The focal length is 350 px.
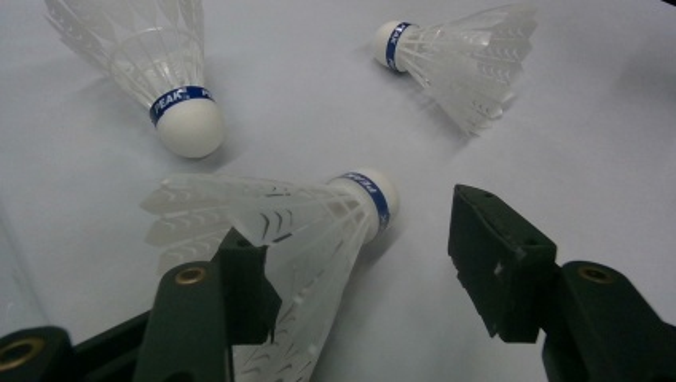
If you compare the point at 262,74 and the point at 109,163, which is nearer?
the point at 109,163

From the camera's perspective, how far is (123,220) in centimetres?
12.4

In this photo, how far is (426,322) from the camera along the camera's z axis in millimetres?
118

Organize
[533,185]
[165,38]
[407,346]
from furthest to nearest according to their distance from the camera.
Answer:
[533,185] → [165,38] → [407,346]

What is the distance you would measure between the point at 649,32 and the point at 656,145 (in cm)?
16.8

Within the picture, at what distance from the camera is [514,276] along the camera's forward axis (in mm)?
68

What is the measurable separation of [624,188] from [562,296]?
0.154m

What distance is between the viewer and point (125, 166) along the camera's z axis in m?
0.138

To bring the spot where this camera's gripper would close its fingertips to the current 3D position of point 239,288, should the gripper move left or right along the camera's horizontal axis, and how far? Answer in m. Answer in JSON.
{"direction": "left", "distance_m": 0.030}

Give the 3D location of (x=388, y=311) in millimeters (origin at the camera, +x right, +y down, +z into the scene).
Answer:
(18, 42, 118)

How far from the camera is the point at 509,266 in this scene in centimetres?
6.9

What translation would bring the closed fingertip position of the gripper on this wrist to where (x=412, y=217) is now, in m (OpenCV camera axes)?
(0.021, 0.005, 0.031)

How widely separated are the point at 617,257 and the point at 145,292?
0.610ft

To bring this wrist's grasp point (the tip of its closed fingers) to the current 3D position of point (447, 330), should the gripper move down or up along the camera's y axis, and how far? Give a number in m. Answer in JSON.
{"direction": "down", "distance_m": 0.041}

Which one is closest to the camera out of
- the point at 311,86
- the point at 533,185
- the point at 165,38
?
the point at 165,38

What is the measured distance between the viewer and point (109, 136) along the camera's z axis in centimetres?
14.6

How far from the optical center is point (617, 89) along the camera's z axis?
0.763 feet

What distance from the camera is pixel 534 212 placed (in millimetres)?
155

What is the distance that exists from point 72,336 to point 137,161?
6.9 cm

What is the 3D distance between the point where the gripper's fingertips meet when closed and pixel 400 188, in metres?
0.044

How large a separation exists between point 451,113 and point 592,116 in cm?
10.3

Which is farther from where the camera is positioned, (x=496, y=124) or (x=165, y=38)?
(x=496, y=124)

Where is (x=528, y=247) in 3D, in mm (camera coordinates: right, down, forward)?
(38, 11, 67)

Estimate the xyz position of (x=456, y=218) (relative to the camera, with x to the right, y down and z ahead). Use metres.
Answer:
(0.032, 0.008, 0.093)

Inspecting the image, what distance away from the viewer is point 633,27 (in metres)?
0.298

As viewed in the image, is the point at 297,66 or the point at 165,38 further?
the point at 297,66

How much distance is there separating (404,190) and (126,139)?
121 millimetres
